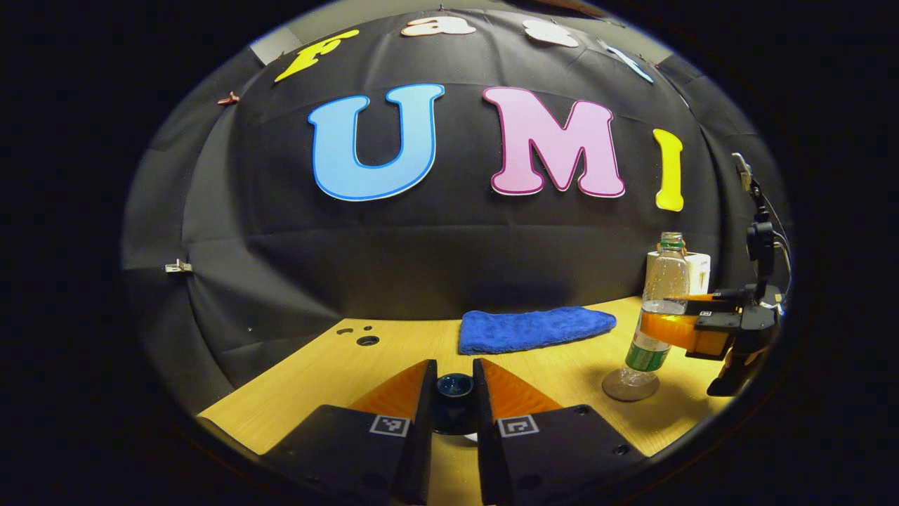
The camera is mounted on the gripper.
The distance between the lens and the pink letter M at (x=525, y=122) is 37.7 centimeters.
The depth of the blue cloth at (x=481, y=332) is 45.0 centimeters.
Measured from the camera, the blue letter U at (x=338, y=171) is 40.5 centimeters away.
